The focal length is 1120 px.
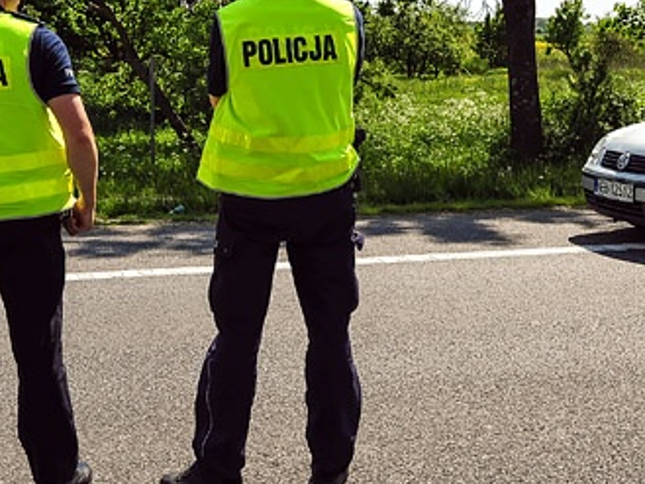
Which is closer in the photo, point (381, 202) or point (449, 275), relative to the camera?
point (449, 275)

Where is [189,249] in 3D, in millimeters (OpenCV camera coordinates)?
(-1018, 53, 8558)

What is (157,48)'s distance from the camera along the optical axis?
1489cm

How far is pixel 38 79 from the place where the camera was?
3.57 meters

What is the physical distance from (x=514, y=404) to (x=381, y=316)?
5.44 feet

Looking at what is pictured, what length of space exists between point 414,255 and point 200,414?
15.3ft

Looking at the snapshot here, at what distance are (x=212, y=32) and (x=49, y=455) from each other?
5.08 ft

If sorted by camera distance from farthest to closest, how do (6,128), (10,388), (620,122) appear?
(620,122) → (10,388) → (6,128)

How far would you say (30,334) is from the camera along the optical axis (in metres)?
3.73

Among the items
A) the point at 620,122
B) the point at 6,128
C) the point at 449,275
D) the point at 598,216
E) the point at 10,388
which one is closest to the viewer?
the point at 6,128

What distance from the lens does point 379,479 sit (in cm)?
417

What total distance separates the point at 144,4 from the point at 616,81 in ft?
21.9

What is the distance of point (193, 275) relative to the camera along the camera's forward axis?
755cm

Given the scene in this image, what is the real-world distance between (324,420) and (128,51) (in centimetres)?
1187

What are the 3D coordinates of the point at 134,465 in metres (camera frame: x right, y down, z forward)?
(-0.70, 0.83, 4.25)

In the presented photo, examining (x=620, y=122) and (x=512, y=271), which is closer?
(x=512, y=271)

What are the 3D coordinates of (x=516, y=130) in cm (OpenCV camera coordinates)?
(266, -155, 1553)

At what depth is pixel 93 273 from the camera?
300 inches

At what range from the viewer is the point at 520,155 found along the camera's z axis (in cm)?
1536

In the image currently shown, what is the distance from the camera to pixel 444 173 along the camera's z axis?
12.8 metres

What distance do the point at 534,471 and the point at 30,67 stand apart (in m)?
2.31

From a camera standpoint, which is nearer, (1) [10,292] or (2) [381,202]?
(1) [10,292]

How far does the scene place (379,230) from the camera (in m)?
9.86
